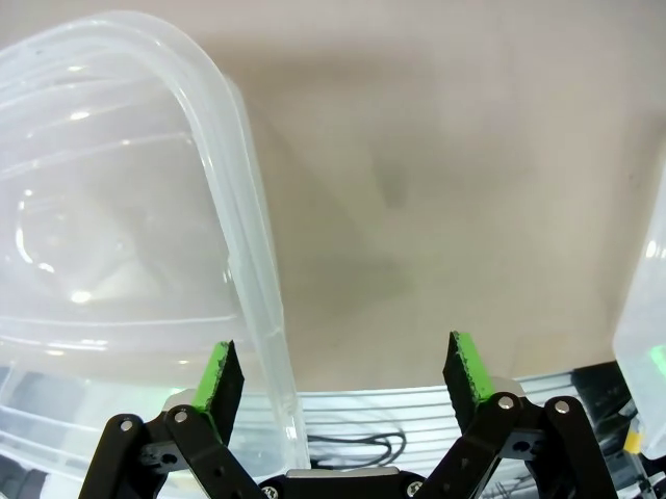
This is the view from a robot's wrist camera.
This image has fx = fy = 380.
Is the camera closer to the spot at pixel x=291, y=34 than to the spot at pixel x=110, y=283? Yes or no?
Yes
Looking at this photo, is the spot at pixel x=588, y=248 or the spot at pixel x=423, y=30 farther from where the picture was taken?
Farther: the spot at pixel x=588, y=248
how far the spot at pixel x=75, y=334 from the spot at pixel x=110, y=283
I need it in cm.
About 7.2 centimetres apart.
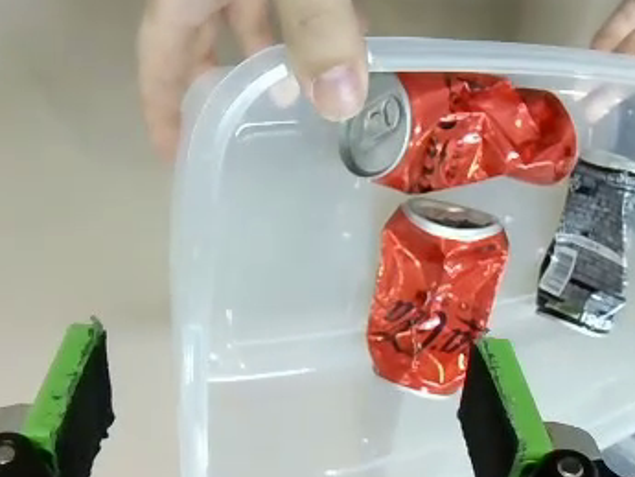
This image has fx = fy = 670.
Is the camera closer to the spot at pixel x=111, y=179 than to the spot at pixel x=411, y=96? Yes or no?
No
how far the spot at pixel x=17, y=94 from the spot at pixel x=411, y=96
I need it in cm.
About 22.5 centimetres apart.
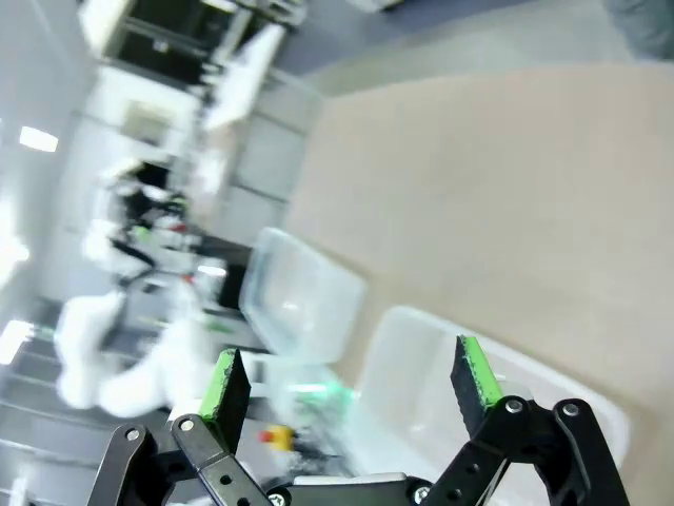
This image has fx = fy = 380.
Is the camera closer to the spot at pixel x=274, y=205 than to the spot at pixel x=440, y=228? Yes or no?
No
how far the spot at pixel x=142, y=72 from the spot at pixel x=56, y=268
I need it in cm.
About 284.1 centimetres apart.
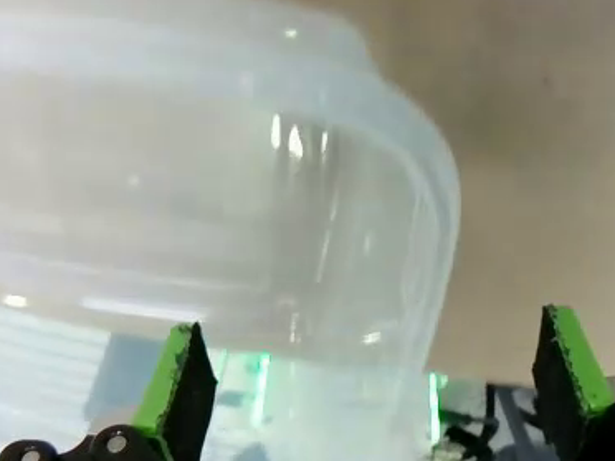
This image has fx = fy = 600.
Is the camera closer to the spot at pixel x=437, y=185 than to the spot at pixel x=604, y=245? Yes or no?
Yes
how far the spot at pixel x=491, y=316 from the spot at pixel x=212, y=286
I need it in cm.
About 13.9 centimetres apart.
